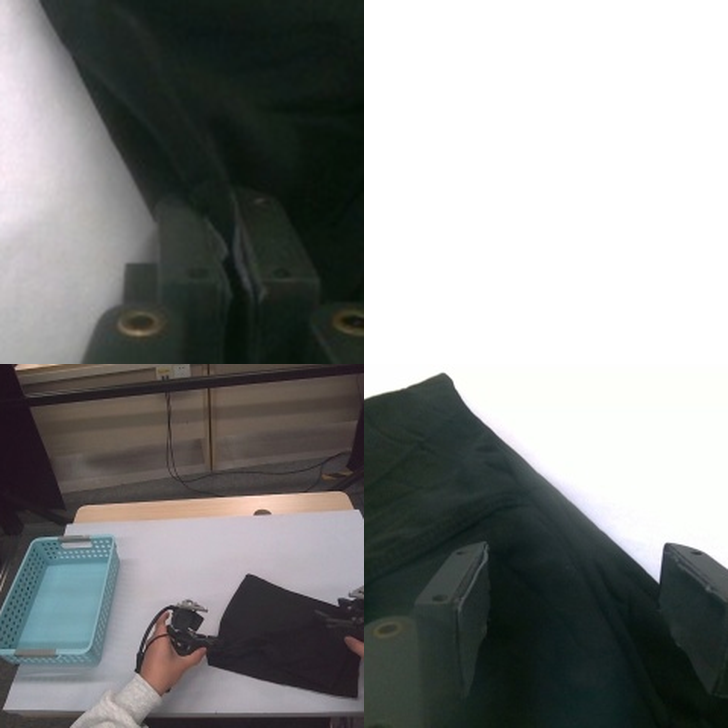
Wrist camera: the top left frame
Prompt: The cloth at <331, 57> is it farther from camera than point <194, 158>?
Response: yes

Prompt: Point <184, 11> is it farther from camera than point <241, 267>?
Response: yes

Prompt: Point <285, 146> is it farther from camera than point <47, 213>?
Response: yes

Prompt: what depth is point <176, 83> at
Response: 4.3 inches

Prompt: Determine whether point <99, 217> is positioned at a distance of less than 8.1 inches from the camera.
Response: yes

